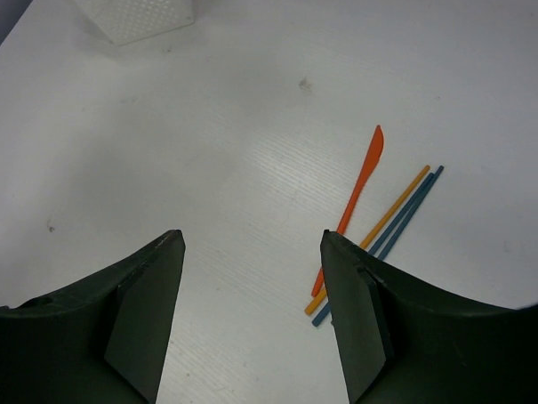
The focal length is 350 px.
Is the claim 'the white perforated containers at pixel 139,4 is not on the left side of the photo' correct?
no
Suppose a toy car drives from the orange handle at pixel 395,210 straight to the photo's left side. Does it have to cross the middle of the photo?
yes
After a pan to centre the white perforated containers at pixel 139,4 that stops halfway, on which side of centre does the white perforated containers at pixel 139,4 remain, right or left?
left
